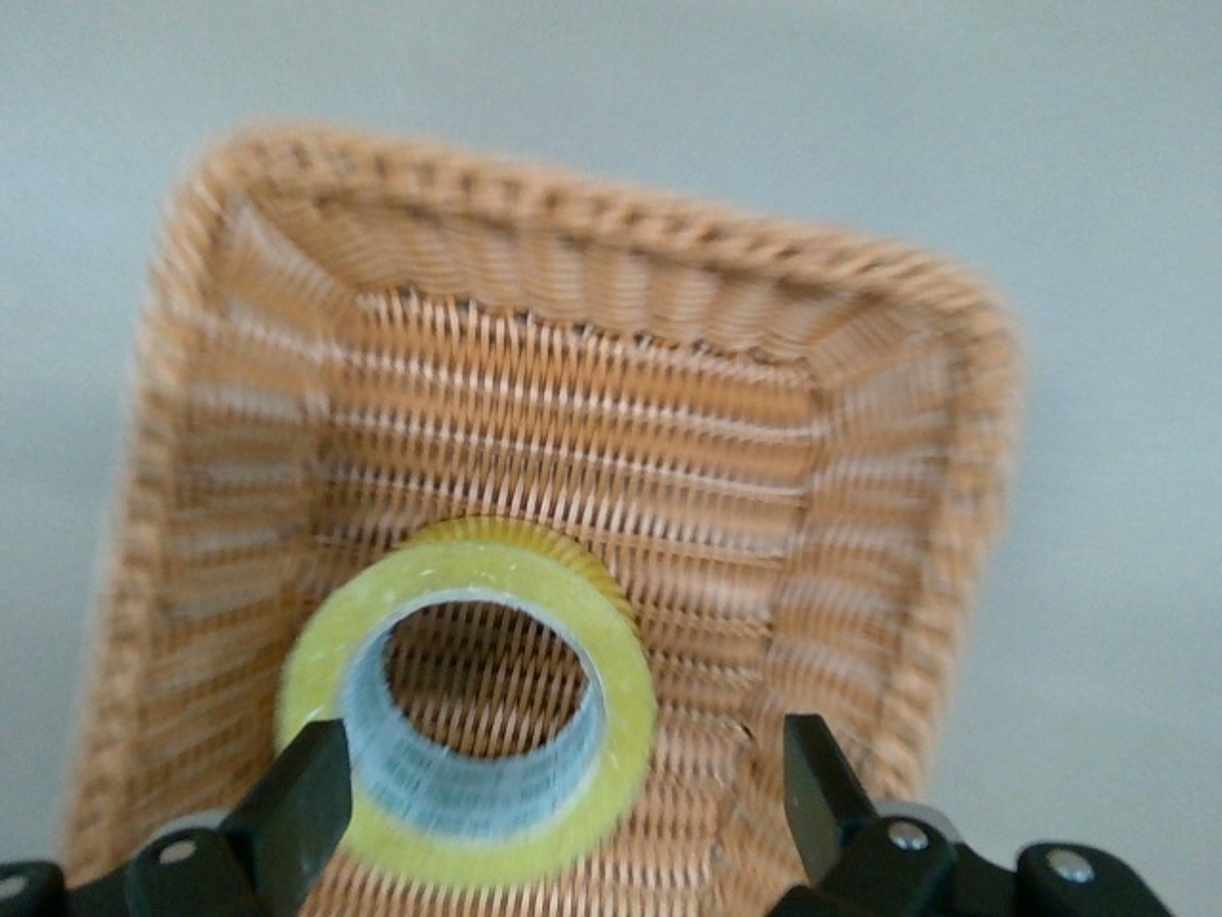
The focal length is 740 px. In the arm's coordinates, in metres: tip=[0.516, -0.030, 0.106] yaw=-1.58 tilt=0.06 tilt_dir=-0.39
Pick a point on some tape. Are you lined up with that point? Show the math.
Tape: pixel (443, 816)
Going straight down, the gripper lands at: (572, 659)
Error right in the picture ≈ -0.042 m
Error up in the picture ≈ -0.055 m
Picture right, in the arm's axes = (cos(yaw), sin(yaw)) = (cos(-1.58), sin(-1.58)) = (-0.009, -1.000)
Picture up, in the arm's axes = (-sin(yaw), cos(yaw)) = (1.000, -0.009)
Move = error right × picture right + error up × picture up = -0.042 × (-0.009, -1.000) + (-0.055) × (1.000, -0.009) = (-0.055, 0.042) m
Target = tip + move = (0.516, -0.030) + (-0.055, 0.042) = (0.461, 0.012) m
Distance to move = √((-0.055)² + 0.042²) = 0.069 m
Lined up (within 0.02 m)? 0.069 ≥ 0.02, so no
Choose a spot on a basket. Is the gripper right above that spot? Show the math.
Basket: pixel (401, 335)
Going straight down, the gripper lands at: (572, 659)
Error right in the picture ≈ -0.059 m
Error up in the picture ≈ 0.098 m
Picture right, in the arm's axes = (cos(yaw), sin(yaw)) = (cos(-1.58), sin(-1.58)) = (-0.009, -1.000)
Picture up, in the arm's axes = (-sin(yaw), cos(yaw)) = (1.000, -0.009)
Move = error right × picture right + error up × picture up = -0.059 × (-0.009, -1.000) + 0.098 × (1.000, -0.009) = (0.099, 0.058) m
Target = tip + move = (0.516, -0.030) + (0.099, 0.058) = (0.615, 0.028) m
Distance to move = √(0.099² + 0.058²) = 0.115 m
Lined up (within 0.02 m)? 0.115 ≥ 0.02, so no
